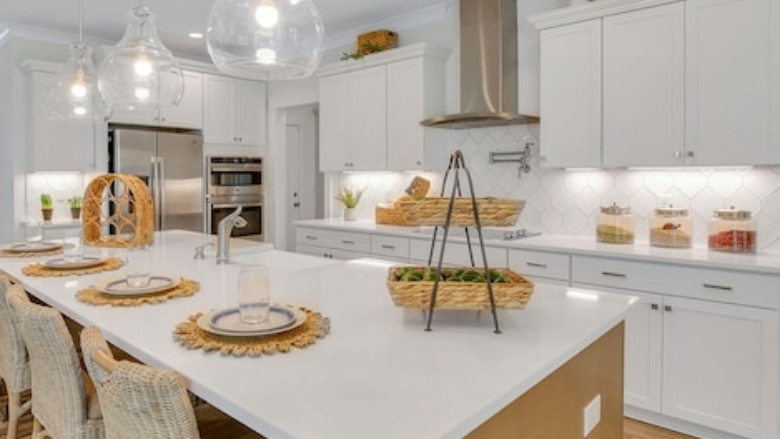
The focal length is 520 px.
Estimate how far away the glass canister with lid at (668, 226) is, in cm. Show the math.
Edges: (670, 205), (670, 248)
True size ≈ 24.7 cm
Size in the image = 248 − 205 = 43 px
Distance from the camera = focal length × true size / size in the image = 520 × 24.7 / 43 = 298.7 cm
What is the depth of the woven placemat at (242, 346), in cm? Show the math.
Edges: (173, 338), (330, 329)
True size ≈ 37.9 cm
Size in the image = √((330 − 173)² + (338 − 329)²) = 157 px
Distance from the camera = focal length × true size / size in the image = 520 × 37.9 / 157 = 125.5 cm
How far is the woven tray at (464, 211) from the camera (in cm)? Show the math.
Edges: (399, 211), (522, 212)
True size ≈ 33.8 cm
Size in the image = √((522 − 399)² + (212 − 211)²) = 123 px
Distance from the camera = focal length × true size / size in the image = 520 × 33.8 / 123 = 142.9 cm
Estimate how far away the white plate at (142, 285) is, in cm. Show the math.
Edges: (95, 288), (180, 282)
True size ≈ 30.0 cm
Size in the image = √((180 − 95)² + (288 − 282)²) = 85 px
Distance from the camera = focal length × true size / size in the image = 520 × 30.0 / 85 = 183.5 cm
